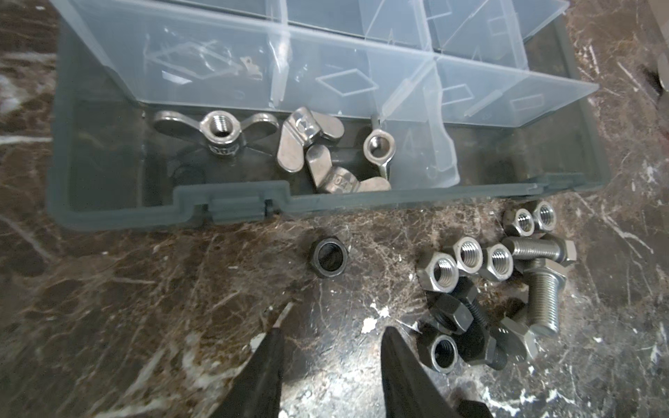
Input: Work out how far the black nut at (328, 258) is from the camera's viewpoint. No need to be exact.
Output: approx. 5 inches
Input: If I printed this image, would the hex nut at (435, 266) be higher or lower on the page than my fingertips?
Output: higher
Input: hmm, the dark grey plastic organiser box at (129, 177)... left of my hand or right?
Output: left
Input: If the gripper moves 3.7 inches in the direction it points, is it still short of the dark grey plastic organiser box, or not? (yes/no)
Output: no
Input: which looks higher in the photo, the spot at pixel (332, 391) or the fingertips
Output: the fingertips
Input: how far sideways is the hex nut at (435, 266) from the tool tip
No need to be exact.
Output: 3 inches to the right
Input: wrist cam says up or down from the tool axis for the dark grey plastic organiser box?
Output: up
